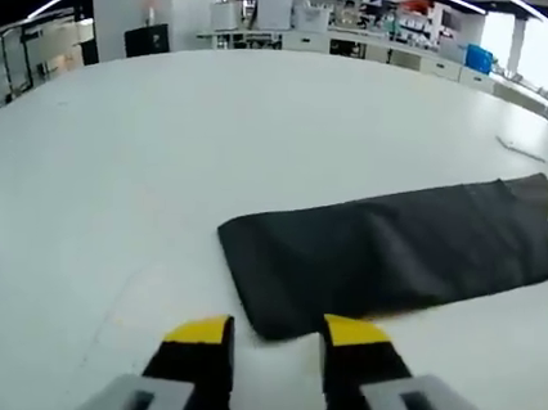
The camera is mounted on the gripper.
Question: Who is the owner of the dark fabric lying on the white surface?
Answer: The photo cannot show who owns the fabric, so I cannot tell.

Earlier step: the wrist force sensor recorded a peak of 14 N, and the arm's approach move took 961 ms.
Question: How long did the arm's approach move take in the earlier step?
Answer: The arm's approach move took 961 ms.

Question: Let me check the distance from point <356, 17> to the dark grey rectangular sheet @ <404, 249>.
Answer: ~592.7 cm.

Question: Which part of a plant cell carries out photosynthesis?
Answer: Photosynthesis is carried out in the chloroplasts of a plant cell.

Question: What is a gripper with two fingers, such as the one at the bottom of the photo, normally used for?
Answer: Grasping and holding objects.

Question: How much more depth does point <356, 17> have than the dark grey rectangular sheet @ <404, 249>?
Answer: ~421.3 cm.

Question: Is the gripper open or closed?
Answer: The gripper is open, with a visible gap between its two fingers.

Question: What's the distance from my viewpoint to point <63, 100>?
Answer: ~51.9 cm.

